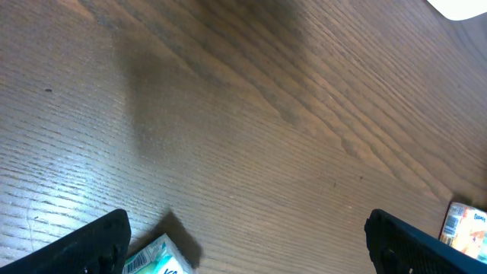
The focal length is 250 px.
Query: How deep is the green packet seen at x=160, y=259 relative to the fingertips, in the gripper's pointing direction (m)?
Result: 0.048
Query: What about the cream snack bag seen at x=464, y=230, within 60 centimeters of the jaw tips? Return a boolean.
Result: true
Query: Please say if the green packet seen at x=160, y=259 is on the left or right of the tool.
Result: left
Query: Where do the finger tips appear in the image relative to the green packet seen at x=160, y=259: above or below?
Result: above
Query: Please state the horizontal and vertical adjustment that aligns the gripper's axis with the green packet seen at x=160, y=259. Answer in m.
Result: left: 0.060; down: 0.083
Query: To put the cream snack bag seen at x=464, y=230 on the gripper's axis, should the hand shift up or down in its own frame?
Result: down
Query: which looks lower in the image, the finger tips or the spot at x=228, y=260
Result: the spot at x=228, y=260
